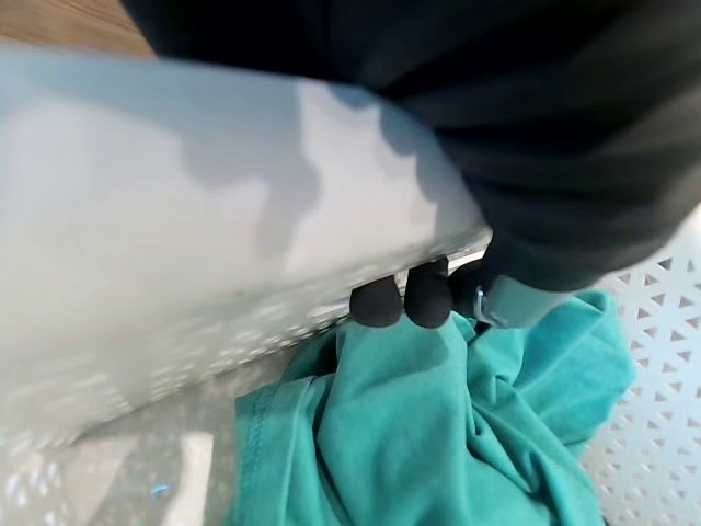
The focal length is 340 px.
The point at (245, 194) lies at roughly 0.049 meters from the camera.
Measured from the camera, the point at (394, 231) is 0.066 meters away.
The point at (620, 343) appears at a camera distance of 0.178 meters.
